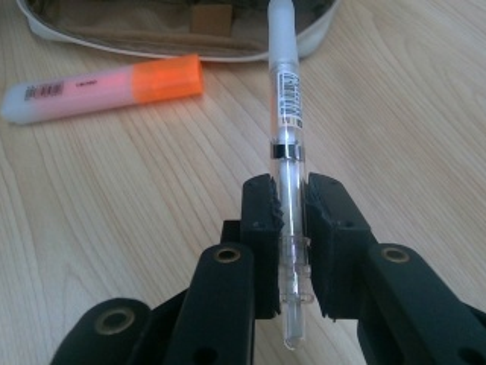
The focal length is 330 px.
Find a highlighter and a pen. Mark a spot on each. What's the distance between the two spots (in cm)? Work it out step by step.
Highlighter: pixel (166, 79), depth ≈ 18.8 cm
Pen: pixel (286, 143), depth ≈ 9.3 cm
Gap in the image plane ≈ 7.7 cm
Depth gap = 18.8 − 9.3 = 9.5 cm
Distance = √(gap in the image plane² + depth gap²) = √(7.7² + 9.5²) = 12.2 cm
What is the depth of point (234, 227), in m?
0.082
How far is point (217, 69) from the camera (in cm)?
20.9
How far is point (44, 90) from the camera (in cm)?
19.2
